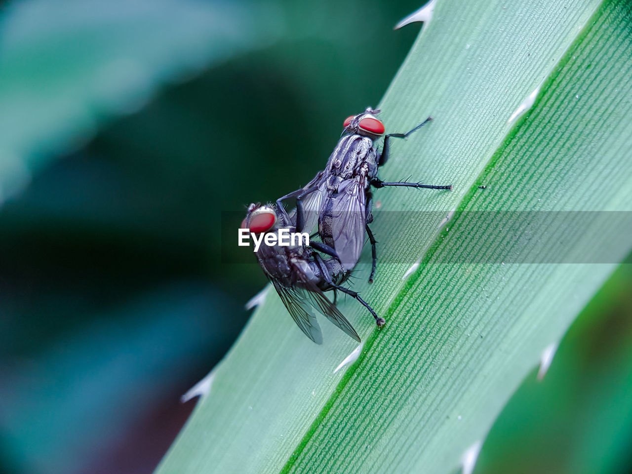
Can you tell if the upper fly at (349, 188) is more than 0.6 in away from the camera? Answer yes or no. yes
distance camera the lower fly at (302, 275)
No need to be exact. 3 cm
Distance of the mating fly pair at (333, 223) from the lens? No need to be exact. 3 cm
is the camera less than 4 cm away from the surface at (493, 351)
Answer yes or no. yes
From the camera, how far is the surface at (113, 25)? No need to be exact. 3 cm
